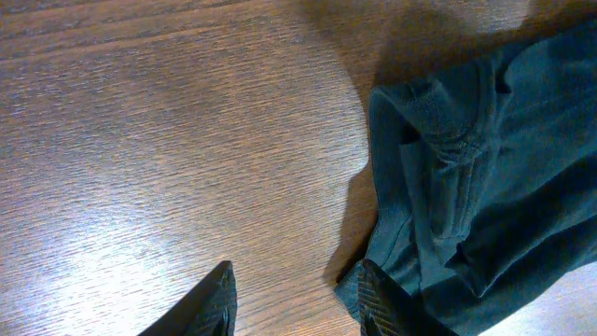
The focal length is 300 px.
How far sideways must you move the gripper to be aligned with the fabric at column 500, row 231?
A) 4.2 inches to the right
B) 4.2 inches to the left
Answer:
A)
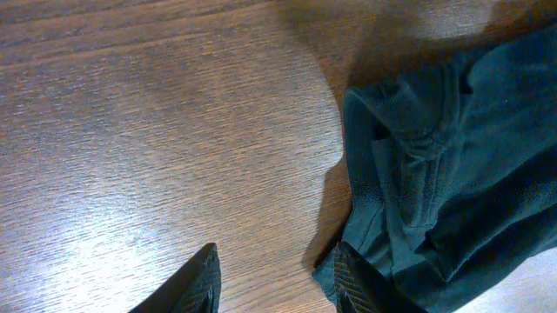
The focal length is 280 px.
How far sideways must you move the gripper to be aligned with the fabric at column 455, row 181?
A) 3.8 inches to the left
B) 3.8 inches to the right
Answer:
B)
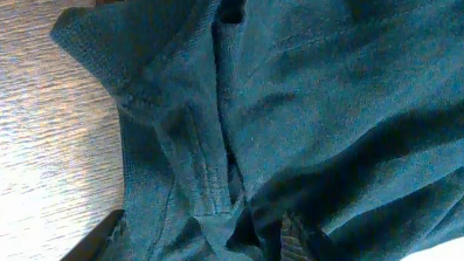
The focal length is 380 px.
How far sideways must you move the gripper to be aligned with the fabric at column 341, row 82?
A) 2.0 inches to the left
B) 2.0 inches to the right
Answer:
B)
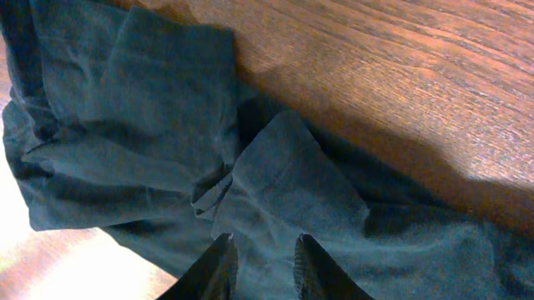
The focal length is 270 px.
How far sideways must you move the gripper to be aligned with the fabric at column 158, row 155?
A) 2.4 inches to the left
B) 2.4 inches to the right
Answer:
A)
